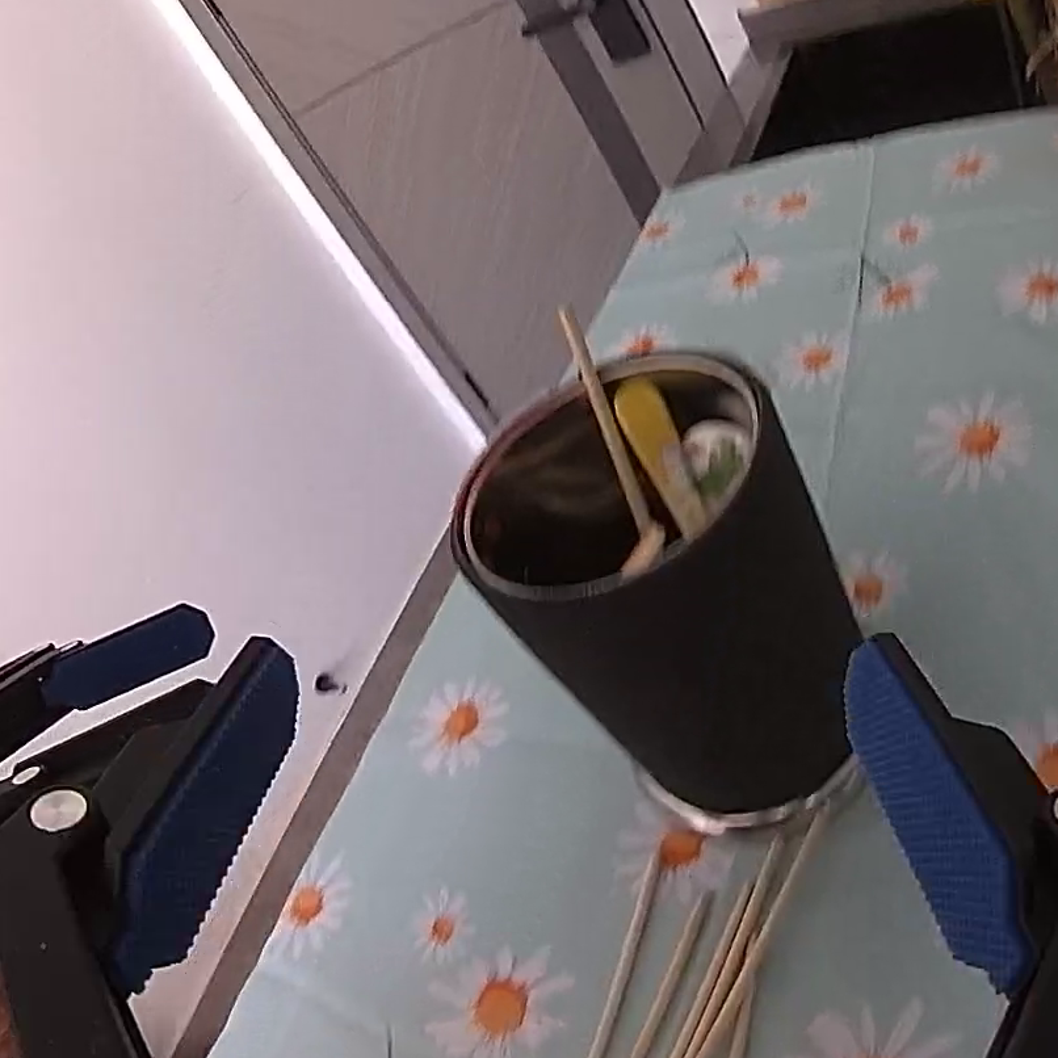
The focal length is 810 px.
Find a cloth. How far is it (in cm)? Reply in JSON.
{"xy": [965, 322], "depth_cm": 44.7}
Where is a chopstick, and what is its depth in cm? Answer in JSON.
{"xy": [643, 902], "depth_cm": 28.9}
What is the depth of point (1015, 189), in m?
0.515
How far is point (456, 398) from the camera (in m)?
2.013
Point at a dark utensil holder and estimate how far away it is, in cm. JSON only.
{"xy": [709, 659], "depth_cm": 22.4}
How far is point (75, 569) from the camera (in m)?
1.247
